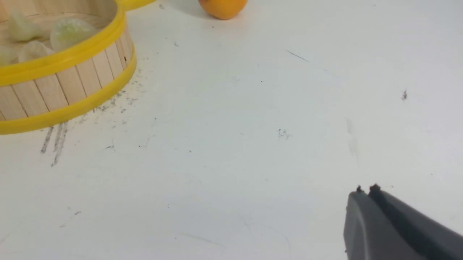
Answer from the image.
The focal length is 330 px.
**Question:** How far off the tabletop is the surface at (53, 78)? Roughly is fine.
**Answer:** 5 centimeters

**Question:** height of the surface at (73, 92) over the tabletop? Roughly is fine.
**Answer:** 3 centimeters

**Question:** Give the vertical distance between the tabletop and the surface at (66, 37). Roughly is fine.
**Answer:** 4 centimeters

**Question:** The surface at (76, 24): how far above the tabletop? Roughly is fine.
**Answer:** 5 centimeters

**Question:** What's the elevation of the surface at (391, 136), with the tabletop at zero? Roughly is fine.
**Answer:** 0 centimeters

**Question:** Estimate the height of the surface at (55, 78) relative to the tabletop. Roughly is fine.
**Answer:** 5 centimeters

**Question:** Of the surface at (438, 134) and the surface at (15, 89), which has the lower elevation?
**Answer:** The surface at (438, 134)

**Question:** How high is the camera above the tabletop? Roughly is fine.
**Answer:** 22 centimeters

